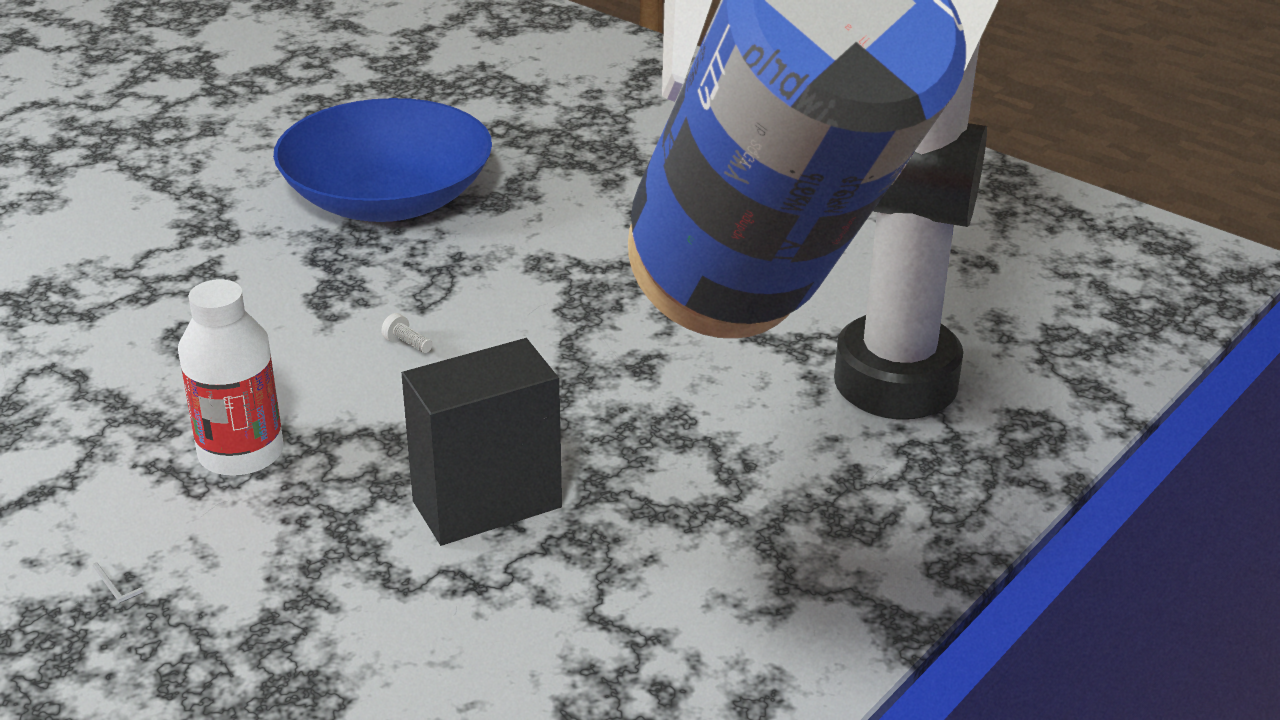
[request] Please report the distance between the lens and the box seen at (483, 439). Reply in plain English.
[reply] The camera is 0.92 metres from the box seen at (483, 439).
[request] Roughly how far is the jar seen at (785, 151) from the box seen at (483, 439) in the actual scene? Reply in plain English.
[reply] Around 0.46 metres, point to point.
[request] am i right that the jar seen at (785, 151) is further from camera than the spot at (496, 491)
[reply] nope
[request] 2.4 metres: is the bowl seen at (383, 157) farther than that from the camera?
[reply] nope
[request] Guess how far the hex key seen at (113, 587) is from the lens. Reply in plain English.
[reply] 0.92 metres, roughly.
[request] Give me the range from the camera to the spot at (1191, 272). Reply in plain English.
[reply] Estimated at 1.20 metres.
[request] hey which is further back, the spot at (298, 177) or the spot at (1248, 1)
Reply in plain English.
[reply] The spot at (1248, 1), by depth.
[request] i need the depth for the spot at (342, 110)
Reply in plain English.
[reply] Somewhere near 1.31 metres.
